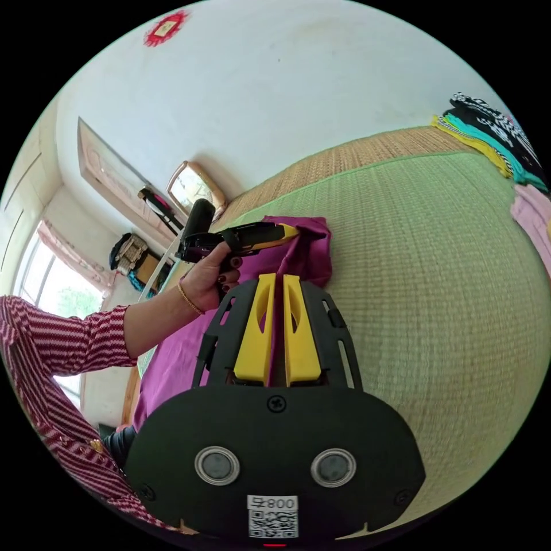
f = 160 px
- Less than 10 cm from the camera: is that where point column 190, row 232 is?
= No.
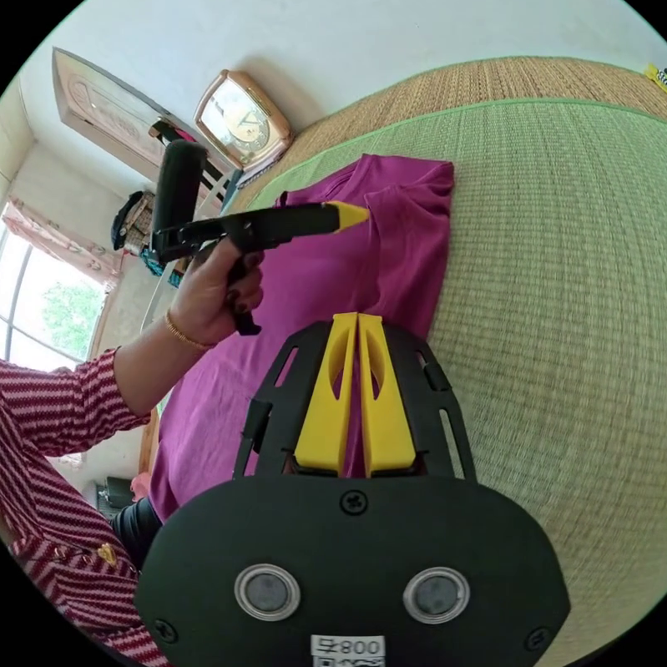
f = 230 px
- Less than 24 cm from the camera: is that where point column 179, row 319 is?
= Yes.
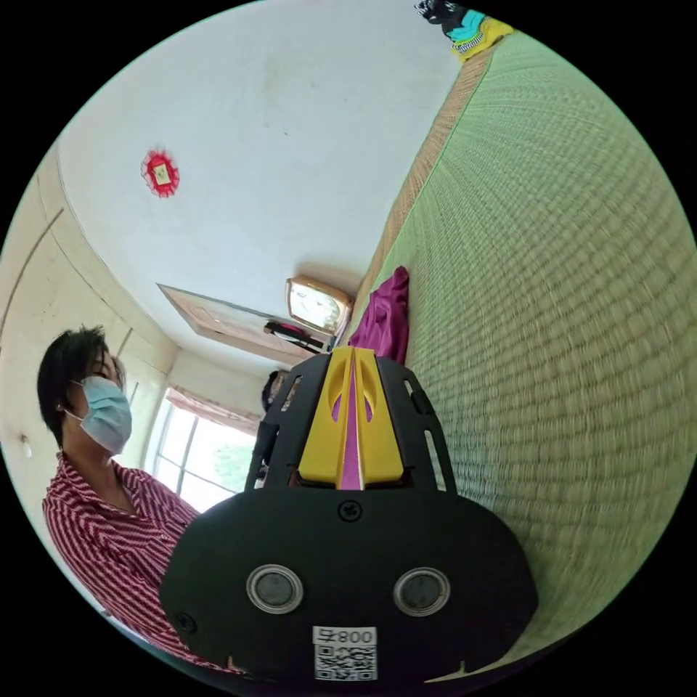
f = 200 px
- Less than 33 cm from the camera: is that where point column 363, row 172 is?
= No.
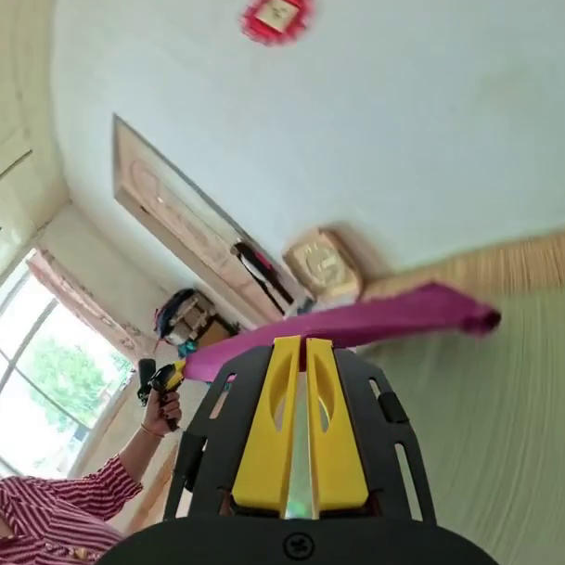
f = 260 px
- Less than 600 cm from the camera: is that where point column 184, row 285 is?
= Yes.
